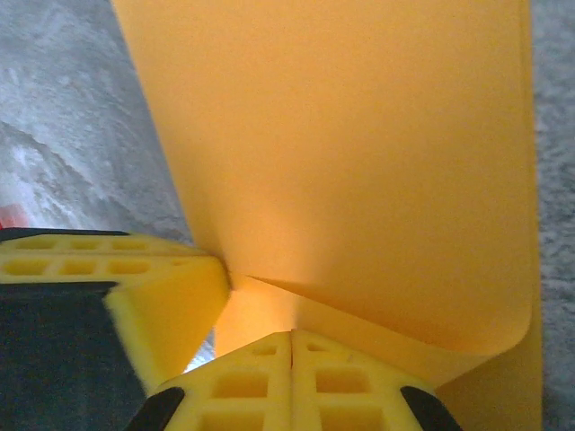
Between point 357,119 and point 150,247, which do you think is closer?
point 357,119

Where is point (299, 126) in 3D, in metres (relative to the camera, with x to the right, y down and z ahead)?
(0.002, -0.019, 0.076)

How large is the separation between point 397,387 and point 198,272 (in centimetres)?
6.1

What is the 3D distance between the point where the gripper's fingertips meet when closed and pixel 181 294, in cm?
3.3

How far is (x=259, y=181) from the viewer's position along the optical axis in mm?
91

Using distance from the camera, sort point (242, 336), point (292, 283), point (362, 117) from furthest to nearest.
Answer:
point (242, 336) → point (292, 283) → point (362, 117)

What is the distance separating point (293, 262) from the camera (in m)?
0.091

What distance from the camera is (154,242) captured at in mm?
118

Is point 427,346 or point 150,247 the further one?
point 150,247

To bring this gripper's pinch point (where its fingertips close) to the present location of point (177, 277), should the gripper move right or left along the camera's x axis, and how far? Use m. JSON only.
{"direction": "left", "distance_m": 0.031}

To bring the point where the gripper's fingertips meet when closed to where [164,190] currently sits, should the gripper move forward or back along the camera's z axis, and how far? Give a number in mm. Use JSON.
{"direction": "forward", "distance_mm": 32}

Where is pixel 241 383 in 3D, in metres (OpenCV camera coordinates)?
(-0.010, 0.034, 0.072)

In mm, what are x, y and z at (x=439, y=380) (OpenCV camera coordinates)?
(31, 34, 72)

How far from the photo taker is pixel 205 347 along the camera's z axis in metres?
0.148

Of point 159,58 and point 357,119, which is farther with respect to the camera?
point 159,58

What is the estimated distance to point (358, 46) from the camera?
0.201ft

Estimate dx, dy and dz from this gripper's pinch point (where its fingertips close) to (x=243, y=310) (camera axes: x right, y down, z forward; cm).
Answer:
(-1.6, -0.5, 2.0)

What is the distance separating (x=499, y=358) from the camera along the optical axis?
0.203 ft

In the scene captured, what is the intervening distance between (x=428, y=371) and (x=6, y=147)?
348mm

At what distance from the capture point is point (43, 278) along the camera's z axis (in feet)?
0.267

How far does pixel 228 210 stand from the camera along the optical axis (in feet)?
0.339

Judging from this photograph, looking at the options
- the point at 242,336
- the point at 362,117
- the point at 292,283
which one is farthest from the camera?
the point at 242,336

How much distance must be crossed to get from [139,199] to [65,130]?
2.85 inches

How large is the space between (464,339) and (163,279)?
0.070m

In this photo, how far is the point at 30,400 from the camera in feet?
0.253

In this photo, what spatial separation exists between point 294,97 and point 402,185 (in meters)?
0.030
